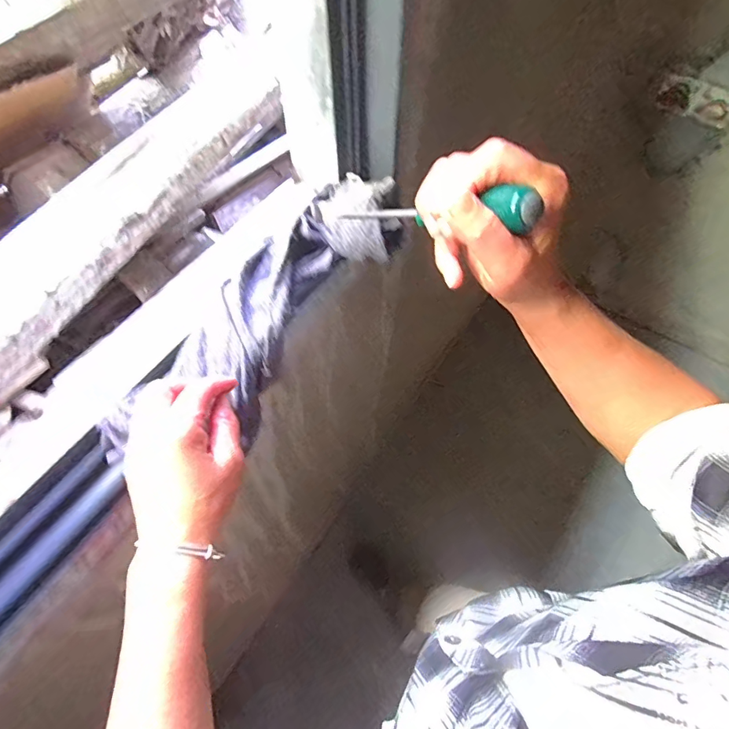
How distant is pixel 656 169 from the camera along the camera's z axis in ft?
4.491

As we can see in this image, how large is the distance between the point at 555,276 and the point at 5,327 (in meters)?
0.476

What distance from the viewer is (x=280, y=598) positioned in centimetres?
117.0

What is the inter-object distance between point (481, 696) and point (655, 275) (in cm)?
177.0

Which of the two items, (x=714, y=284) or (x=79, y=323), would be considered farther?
(x=714, y=284)

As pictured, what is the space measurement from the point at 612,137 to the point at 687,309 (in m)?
0.722

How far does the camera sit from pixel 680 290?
1.636 meters

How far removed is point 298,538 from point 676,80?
5.012ft

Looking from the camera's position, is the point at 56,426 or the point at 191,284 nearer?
the point at 56,426

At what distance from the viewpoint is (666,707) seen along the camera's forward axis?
176 mm

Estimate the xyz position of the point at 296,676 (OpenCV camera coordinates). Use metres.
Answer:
(-0.166, 0.763, 1.106)

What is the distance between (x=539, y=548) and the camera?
131.5 cm

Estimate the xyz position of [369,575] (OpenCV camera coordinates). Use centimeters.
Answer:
(1.5, 59.4, 126.9)

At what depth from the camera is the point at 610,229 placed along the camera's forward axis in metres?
1.631

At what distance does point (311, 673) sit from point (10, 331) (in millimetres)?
1089

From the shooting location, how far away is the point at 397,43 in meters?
0.386

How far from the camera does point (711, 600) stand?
0.227m

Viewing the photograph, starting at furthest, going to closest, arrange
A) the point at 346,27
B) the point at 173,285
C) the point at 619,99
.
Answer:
1. the point at 619,99
2. the point at 173,285
3. the point at 346,27

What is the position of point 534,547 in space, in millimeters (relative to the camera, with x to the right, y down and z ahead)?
(498, 535, 1318)

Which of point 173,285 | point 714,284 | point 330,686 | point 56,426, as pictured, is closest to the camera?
point 56,426

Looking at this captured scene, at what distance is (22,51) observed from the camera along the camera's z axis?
1.418 feet

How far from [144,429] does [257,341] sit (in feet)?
0.468
